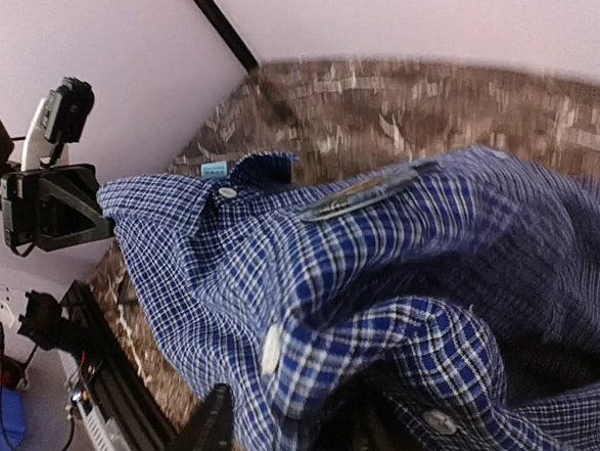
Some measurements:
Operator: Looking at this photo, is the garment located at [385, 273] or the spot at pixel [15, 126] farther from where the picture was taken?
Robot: the spot at pixel [15, 126]
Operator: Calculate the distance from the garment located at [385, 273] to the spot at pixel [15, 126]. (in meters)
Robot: 0.772 m
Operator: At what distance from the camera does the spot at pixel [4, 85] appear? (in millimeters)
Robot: 487 mm
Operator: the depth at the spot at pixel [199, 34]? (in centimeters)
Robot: 77.0 cm
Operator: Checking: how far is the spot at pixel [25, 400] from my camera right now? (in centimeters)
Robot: 57.3 cm
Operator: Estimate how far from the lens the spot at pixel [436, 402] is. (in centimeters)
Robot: 6.9 cm
